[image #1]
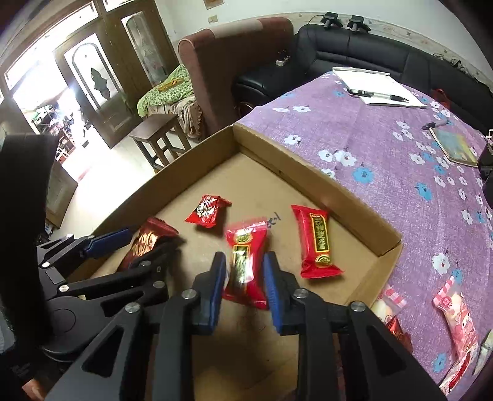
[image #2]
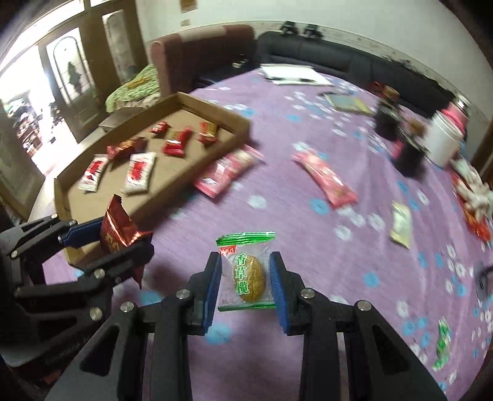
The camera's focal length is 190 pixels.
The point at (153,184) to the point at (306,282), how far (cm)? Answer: 21.6
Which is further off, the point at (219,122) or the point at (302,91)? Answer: point at (302,91)
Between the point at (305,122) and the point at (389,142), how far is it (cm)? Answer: 18.5
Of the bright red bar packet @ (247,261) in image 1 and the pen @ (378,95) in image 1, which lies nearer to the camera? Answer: bright red bar packet
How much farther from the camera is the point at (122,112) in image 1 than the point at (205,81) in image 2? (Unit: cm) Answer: 102.7
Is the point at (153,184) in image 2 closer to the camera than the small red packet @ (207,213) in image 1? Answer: Nope
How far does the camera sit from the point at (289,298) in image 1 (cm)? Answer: 7.3
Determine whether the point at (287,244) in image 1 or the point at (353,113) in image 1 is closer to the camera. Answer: point at (287,244) in image 1
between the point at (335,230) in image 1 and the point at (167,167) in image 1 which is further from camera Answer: point at (167,167) in image 1
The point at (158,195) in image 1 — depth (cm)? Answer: 18.8
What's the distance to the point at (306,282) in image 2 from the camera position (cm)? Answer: 16.2
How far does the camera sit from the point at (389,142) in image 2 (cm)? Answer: 28.4
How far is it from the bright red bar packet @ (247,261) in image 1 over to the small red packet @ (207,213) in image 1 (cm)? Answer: 5.7
